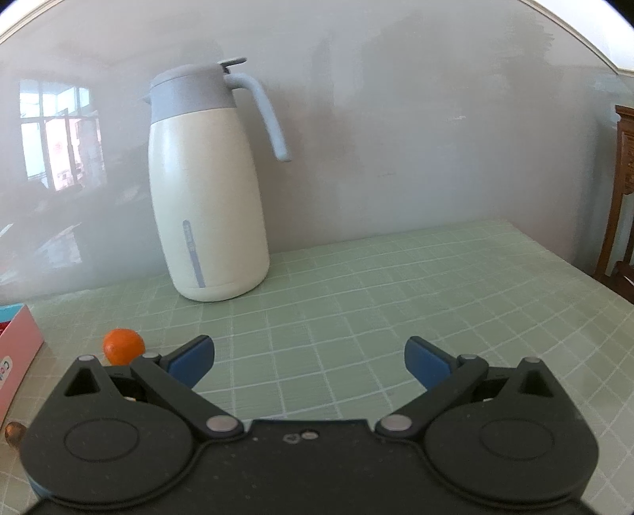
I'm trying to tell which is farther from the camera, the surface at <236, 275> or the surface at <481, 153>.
the surface at <481, 153>
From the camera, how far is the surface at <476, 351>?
22.2 cm
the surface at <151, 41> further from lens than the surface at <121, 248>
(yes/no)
no
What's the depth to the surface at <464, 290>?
30.5 cm
